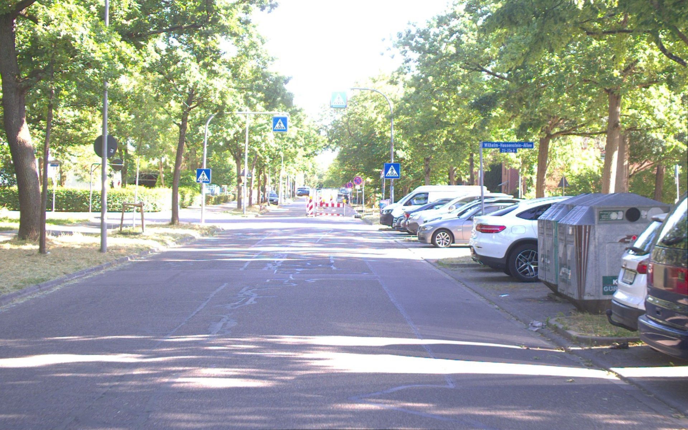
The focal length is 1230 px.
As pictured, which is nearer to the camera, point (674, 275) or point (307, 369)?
point (674, 275)

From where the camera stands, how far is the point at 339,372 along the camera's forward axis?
34.9ft

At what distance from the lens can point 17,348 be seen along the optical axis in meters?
12.9

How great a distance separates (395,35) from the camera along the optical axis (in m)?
54.2

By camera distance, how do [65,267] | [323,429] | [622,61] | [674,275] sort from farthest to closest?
[622,61] > [65,267] > [674,275] > [323,429]

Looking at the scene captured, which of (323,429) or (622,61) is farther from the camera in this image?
(622,61)

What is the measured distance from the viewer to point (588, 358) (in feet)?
41.5

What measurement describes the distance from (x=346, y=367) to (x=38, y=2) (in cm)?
2517

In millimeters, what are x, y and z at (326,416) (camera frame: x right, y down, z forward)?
(-103, 1429, 8560)

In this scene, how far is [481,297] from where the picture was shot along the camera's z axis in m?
19.8

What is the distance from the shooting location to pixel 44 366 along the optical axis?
37.3ft

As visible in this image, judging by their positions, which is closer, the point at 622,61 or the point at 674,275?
the point at 674,275

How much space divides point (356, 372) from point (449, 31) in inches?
1737

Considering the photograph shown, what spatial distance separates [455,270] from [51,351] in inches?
606

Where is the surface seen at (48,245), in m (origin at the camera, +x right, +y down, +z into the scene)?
(-7.29, 0.88, 30.58)

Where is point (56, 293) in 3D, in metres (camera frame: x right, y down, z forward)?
(-4.74, 1.36, 20.36)

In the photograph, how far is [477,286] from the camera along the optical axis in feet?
74.3

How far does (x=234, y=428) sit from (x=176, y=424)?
0.42 m

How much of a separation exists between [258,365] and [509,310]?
7.50m

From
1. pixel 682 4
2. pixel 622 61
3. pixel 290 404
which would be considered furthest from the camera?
pixel 622 61

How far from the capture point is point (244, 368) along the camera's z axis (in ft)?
35.6

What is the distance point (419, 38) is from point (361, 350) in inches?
1592

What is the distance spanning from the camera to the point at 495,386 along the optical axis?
10.1 metres
